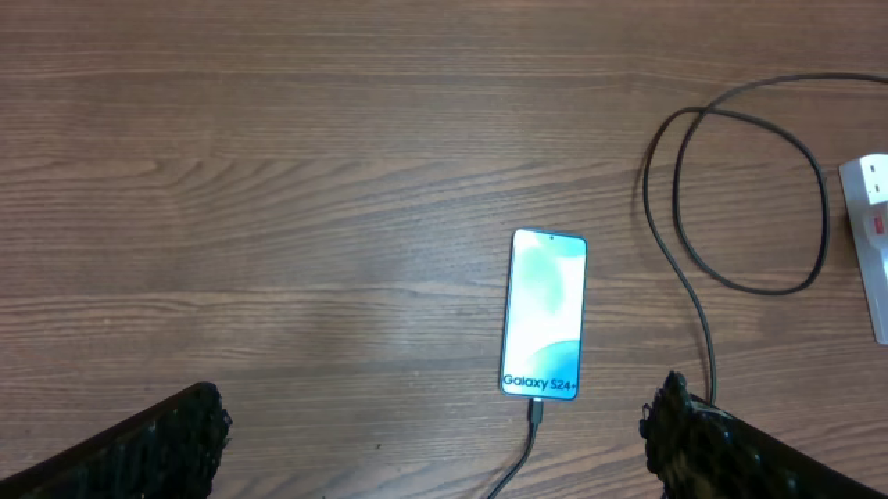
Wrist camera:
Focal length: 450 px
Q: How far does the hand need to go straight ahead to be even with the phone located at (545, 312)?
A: 293 millimetres
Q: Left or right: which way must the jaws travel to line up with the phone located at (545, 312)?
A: right
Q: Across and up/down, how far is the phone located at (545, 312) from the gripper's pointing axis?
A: 97 millimetres to the right, 173 millimetres down
